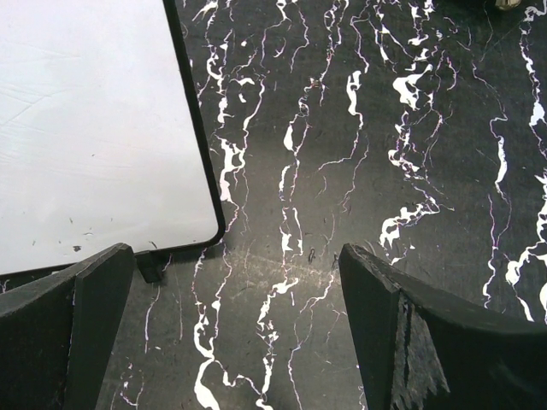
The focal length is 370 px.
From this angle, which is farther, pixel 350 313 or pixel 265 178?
pixel 265 178

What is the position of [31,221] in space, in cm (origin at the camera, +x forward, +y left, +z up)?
(25.5, 17.4, -1.2)

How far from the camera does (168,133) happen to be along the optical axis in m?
0.231

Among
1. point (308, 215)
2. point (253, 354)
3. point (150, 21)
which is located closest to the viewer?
point (150, 21)

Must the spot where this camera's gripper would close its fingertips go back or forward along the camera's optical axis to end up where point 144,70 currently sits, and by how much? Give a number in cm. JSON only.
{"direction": "forward", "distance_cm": 5.8}

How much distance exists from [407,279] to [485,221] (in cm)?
27.4

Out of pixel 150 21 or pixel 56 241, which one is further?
pixel 56 241

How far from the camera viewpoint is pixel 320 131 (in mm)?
359

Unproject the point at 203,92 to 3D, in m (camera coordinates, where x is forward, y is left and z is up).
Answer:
(0.370, 0.070, 0.113)

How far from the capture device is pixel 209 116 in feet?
1.186

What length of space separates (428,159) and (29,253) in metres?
0.350

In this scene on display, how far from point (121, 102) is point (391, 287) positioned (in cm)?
18.8

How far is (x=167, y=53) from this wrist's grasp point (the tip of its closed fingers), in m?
0.125

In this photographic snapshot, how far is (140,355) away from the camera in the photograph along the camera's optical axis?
11.45 inches

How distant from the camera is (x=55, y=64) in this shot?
197 millimetres

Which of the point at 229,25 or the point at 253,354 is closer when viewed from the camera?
the point at 253,354

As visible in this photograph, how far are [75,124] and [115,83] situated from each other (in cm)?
3.8

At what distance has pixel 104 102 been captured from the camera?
0.700ft

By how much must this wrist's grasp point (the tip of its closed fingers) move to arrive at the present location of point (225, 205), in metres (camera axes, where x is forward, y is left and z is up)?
(0.184, 0.028, 0.019)

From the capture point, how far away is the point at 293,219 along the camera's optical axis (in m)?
0.331

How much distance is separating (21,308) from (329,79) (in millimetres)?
354

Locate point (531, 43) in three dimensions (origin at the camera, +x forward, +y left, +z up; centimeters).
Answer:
(39.7, -26.7, 16.7)

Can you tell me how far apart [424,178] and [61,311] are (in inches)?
12.75

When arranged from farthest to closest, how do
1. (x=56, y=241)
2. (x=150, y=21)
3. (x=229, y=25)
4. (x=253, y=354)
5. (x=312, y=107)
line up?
(x=229, y=25), (x=312, y=107), (x=253, y=354), (x=56, y=241), (x=150, y=21)

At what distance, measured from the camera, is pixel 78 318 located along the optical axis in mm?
98

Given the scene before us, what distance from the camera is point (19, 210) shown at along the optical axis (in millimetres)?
248

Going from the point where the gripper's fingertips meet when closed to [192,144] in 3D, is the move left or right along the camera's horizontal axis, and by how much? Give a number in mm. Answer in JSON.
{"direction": "left", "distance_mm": 37}
